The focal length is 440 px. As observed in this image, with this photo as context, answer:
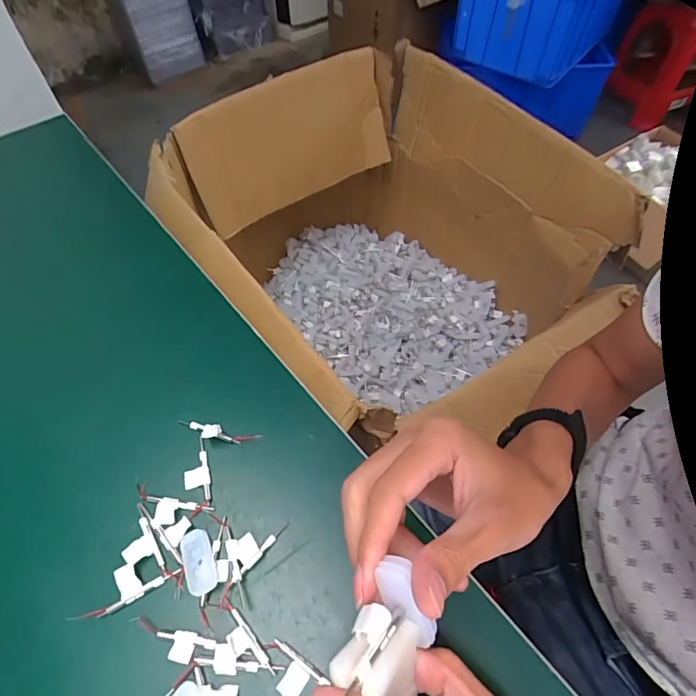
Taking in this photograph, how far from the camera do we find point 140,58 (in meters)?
1.760

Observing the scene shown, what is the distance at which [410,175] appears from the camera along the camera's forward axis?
2.676 feet

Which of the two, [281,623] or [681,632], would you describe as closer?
[281,623]

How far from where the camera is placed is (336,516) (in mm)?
341

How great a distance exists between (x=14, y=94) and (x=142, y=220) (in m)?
0.862

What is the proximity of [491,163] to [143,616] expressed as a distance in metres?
0.687

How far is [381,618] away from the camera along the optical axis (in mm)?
184

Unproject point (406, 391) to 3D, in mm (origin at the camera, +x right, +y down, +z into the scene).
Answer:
(112, 82, 826)

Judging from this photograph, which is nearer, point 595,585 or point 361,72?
point 595,585

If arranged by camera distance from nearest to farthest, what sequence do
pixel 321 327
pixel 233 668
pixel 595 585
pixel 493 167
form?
pixel 233 668 → pixel 595 585 → pixel 493 167 → pixel 321 327

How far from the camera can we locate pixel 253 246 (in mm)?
896

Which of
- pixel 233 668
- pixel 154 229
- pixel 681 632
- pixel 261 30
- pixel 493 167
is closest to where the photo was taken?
pixel 233 668

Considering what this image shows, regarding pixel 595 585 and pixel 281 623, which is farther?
pixel 595 585

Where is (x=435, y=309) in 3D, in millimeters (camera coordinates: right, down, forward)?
(168, -74, 835)

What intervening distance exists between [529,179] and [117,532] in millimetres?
644

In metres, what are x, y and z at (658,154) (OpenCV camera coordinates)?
(0.865, -0.537, 1.213)

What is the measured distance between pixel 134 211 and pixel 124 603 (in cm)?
42.5

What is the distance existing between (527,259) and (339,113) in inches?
15.13

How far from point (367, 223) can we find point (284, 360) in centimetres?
61.7

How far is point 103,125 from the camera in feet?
5.004

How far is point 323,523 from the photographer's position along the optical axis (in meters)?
0.337

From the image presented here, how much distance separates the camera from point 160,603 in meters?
0.298

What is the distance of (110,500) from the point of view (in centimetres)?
34.4
